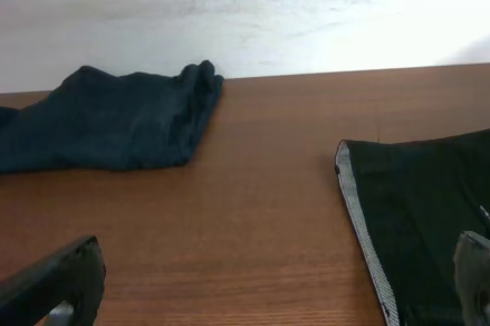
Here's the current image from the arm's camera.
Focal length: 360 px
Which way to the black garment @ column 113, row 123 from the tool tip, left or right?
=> Left
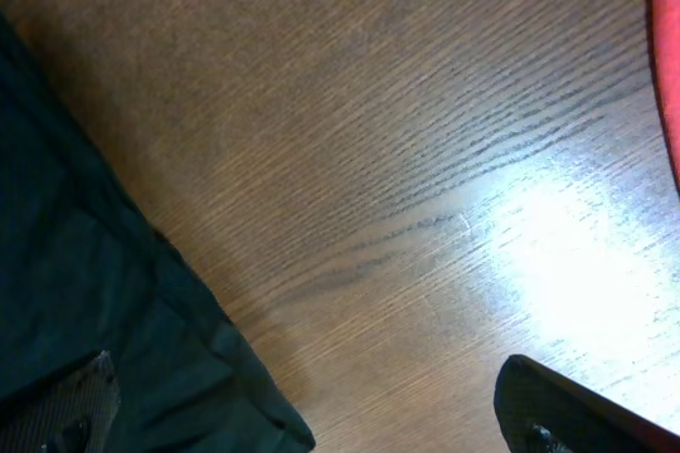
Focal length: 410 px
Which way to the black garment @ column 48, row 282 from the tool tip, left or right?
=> Left
